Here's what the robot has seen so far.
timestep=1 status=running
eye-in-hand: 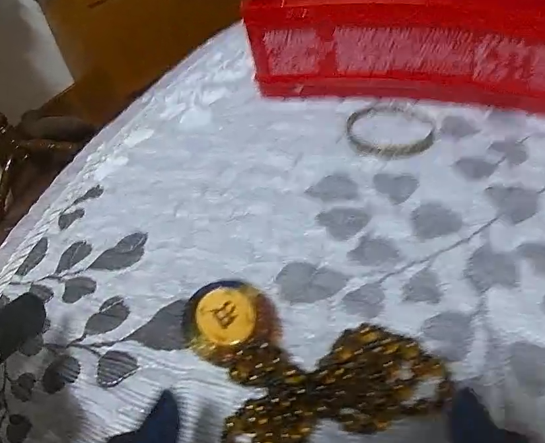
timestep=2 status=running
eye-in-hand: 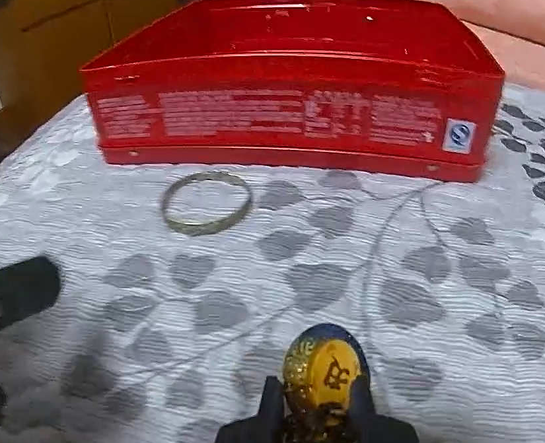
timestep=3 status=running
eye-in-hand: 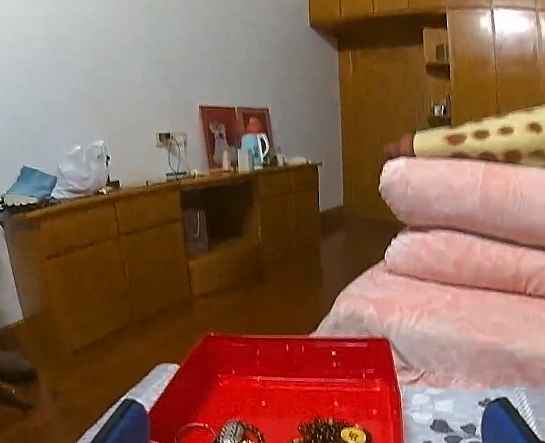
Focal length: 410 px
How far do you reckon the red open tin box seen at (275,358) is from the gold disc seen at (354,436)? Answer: About 6.7 in
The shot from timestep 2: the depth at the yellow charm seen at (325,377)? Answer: About 4.4 in
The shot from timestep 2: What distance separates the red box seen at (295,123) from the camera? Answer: About 8.5 in
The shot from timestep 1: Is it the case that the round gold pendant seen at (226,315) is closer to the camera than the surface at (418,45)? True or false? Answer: True
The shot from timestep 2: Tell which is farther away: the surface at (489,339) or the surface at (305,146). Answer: The surface at (305,146)
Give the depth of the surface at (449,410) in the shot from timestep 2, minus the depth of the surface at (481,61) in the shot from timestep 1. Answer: -3.2 in
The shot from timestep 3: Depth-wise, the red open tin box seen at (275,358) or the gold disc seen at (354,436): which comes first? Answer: The gold disc
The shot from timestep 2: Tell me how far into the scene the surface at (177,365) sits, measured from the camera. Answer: About 5.6 in
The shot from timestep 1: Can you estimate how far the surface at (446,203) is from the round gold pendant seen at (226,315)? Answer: About 4.2 in
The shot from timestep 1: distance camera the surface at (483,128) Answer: About 8.1 in
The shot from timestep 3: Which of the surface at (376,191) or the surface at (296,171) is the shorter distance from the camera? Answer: The surface at (296,171)
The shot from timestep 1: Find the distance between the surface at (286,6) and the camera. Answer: About 8.6 in
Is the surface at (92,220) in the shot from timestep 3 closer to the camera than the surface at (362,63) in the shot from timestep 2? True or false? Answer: False
